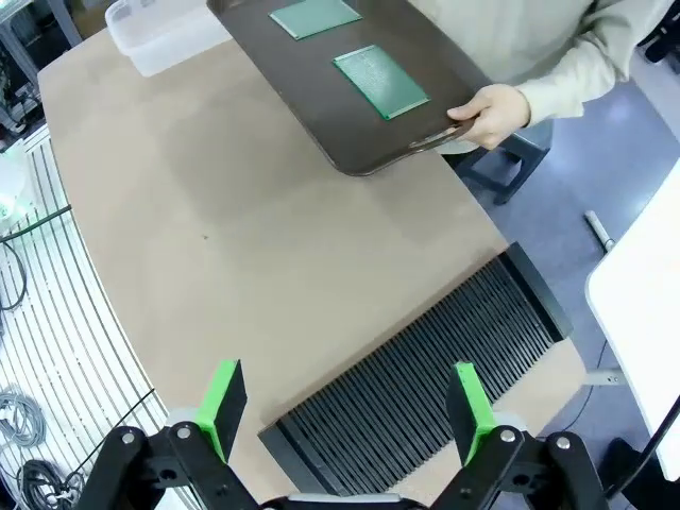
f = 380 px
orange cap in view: Nope
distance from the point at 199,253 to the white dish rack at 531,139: Not in the image
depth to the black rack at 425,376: 53.0cm
